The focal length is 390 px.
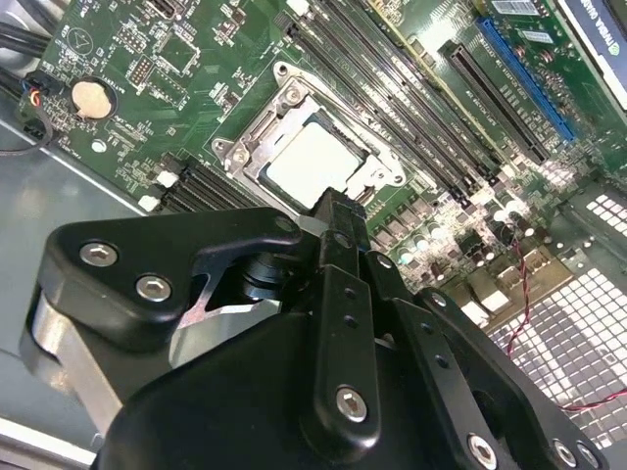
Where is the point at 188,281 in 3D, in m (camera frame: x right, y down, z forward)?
(-0.025, 0.010, 0.077)

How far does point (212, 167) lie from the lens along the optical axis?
9.24 inches

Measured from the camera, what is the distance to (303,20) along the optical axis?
0.190 m

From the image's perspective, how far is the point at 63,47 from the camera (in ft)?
0.648

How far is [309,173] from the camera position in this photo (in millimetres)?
230

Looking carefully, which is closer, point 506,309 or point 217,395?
point 217,395

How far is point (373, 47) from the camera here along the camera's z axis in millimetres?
200

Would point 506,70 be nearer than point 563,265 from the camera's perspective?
Yes

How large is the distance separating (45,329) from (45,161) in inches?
7.15

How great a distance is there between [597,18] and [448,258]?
17.0 cm

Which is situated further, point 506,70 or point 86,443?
point 506,70

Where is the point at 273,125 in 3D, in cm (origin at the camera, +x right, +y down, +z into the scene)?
(-2.1, -5.9, 21.6)

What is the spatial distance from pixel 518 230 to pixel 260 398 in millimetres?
249

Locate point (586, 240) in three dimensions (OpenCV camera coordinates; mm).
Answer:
(175, 5, 245)

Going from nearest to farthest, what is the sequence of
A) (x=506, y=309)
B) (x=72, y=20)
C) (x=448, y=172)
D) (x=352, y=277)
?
(x=352, y=277) → (x=72, y=20) → (x=448, y=172) → (x=506, y=309)

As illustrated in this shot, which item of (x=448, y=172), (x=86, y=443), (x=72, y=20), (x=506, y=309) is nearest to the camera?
(x=86, y=443)

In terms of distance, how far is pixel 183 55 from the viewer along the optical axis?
20.2 cm

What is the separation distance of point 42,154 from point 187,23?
4.36 inches

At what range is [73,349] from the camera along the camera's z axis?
0.226 feet

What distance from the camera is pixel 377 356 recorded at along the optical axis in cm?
8.9

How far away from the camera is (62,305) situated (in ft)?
0.224

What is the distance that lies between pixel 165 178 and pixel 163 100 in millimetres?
43

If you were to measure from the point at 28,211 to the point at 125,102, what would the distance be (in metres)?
0.076
